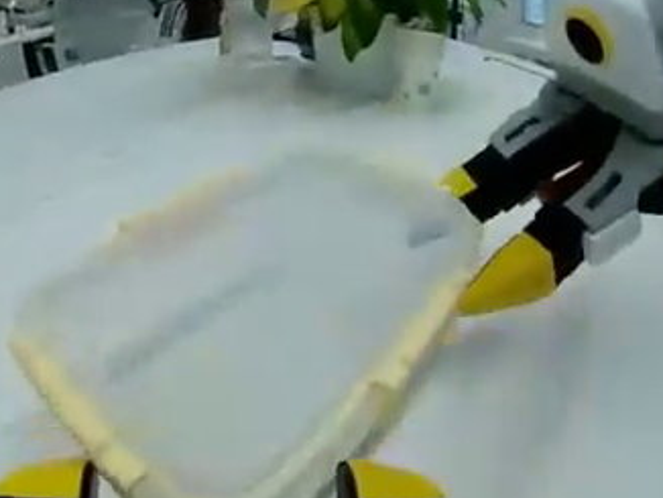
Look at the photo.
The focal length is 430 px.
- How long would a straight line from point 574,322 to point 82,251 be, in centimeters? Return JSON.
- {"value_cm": 33.4}
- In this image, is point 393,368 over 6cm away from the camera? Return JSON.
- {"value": true}
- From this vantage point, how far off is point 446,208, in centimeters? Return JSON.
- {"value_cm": 21.8}
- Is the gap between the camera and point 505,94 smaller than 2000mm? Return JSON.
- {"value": true}
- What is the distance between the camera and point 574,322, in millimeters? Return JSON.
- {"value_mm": 251}
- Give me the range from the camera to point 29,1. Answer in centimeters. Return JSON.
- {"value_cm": 303.6}
